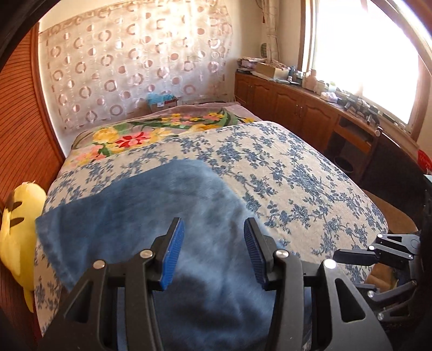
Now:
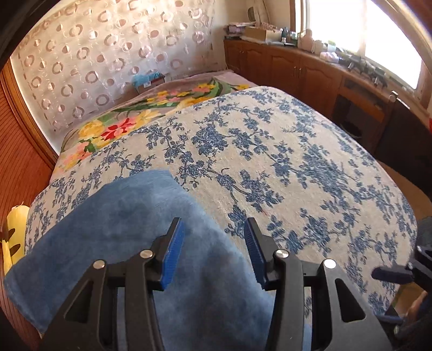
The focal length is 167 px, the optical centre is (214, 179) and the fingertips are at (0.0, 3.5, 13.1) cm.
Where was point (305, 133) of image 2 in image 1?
[295, 156]
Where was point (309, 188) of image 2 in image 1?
[295, 189]
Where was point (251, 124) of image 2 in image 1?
[257, 147]
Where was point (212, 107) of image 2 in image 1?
[230, 132]
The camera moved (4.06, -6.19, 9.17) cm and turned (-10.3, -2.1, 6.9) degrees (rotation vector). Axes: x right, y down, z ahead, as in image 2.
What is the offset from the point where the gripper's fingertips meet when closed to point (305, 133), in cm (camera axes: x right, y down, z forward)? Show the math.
Match in image 1: (295, 156)
Lens distortion: too large to triangulate
Estimated depth: about 24.1 cm
Right of the camera: about 15.1 cm
Down from the camera: about -7.7 cm
Offset = (right, down, depth) - fingertips = (15.1, -7.7, 24.1) - (0.0, 3.5, 13.1) = (15.1, -11.2, 11.0) cm
Would the fingertips close on that exact spot? no
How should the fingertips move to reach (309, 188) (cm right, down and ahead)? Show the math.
Match in image 1: (295, 189)
Lens distortion: noticeable, but triangulation still works here
With the camera's turn undone = (295, 189) rotated by (10.3, 2.1, -6.9) degrees = (302, 148)
Shift in y = 148 - 188 = -40 px
Pixels from centre = 148 - 179 = -31 px
Depth = (focal length * move down - pixels from centre * move ahead) / shift = (167 * (-6.19) - (-31) * 9.17) / (-40) = (-1033.73 - (-284.27)) / (-40) = -749.46 / (-40) = 18.7 cm
Right of the camera: about 12.0 cm
Down from the camera: about 1.1 cm
Offset = (right, down, depth) - fingertips = (12.0, 1.1, 18.7) - (0.0, 3.5, 13.1) = (12.0, -2.4, 5.6) cm
Would the fingertips close on that exact spot? no
